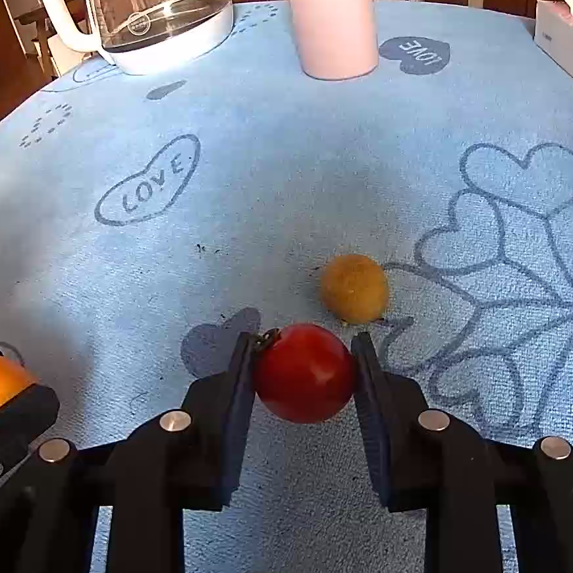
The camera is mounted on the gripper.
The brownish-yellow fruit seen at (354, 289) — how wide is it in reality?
In reality, the brownish-yellow fruit seen at (354, 289) is 2.5 centimeters wide.
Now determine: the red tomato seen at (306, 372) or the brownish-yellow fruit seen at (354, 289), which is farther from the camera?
Comparing the red tomato seen at (306, 372) with the brownish-yellow fruit seen at (354, 289), the object at greater depth is the brownish-yellow fruit.
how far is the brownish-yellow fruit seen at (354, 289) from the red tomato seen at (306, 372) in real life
The red tomato seen at (306, 372) and the brownish-yellow fruit seen at (354, 289) are 4.9 centimeters apart.
